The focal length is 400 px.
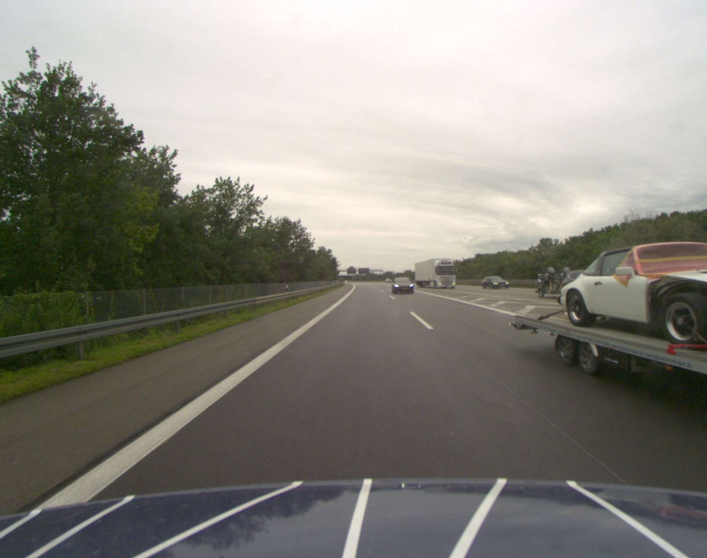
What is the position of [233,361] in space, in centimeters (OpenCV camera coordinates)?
(-255, 177, 859)

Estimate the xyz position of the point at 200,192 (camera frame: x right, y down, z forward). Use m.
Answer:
(-9.49, -5.37, 25.19)

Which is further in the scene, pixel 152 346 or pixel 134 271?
pixel 134 271

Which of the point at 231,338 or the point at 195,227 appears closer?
the point at 231,338

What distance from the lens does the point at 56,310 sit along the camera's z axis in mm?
10059

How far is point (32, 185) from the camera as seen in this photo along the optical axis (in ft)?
41.1

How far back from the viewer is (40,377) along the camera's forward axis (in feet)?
24.1

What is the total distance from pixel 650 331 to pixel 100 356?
11.5m

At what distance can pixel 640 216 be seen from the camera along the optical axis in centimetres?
3086

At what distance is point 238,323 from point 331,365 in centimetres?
886

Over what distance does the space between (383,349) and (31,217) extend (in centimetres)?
1118

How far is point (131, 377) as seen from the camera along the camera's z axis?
299 inches

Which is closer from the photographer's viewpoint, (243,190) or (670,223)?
(243,190)

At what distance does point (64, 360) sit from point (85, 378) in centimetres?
318

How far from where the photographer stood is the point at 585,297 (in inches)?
262

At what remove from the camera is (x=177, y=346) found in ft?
35.0

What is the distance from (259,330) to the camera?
13.9 metres

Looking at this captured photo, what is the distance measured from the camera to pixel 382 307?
70.8ft

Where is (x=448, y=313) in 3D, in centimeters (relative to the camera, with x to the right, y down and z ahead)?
(408, 151, 1686)

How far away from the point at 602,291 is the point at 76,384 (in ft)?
29.6

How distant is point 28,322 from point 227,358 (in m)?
4.48

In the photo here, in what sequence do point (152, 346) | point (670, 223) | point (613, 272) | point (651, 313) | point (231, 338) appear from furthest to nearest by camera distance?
point (670, 223) > point (231, 338) > point (152, 346) > point (613, 272) > point (651, 313)

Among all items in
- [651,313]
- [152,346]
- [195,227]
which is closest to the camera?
[651,313]
